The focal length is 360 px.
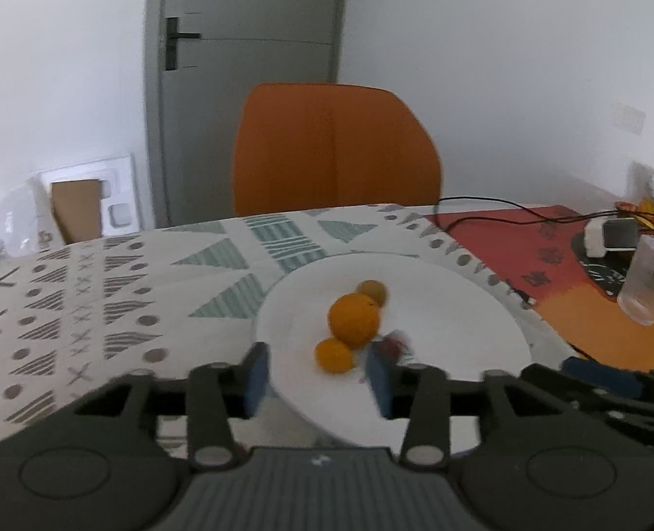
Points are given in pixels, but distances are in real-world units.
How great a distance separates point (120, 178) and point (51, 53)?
0.664m

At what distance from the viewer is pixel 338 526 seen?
0.043m

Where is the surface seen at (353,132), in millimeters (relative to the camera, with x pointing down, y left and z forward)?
(-286, -57, 741)

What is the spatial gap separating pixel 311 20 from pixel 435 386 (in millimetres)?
1708

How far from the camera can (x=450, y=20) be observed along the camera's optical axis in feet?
2.924

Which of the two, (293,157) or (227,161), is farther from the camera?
(227,161)

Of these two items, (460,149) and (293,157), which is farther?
(460,149)

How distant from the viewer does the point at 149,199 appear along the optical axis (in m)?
1.470

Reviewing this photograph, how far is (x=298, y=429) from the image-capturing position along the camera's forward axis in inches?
8.29

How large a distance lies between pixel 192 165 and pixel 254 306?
4.532ft

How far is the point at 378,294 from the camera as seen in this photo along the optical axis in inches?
11.86

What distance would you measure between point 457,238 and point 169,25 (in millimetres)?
1392

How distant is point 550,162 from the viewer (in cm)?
74.0

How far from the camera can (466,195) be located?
40.73 inches

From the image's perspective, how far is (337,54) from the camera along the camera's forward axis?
4.898 ft

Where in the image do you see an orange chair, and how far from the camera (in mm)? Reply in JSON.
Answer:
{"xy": [336, 150], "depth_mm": 743}

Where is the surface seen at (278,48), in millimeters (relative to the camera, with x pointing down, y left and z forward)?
(-955, 210, 1373)

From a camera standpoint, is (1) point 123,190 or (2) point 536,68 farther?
(1) point 123,190
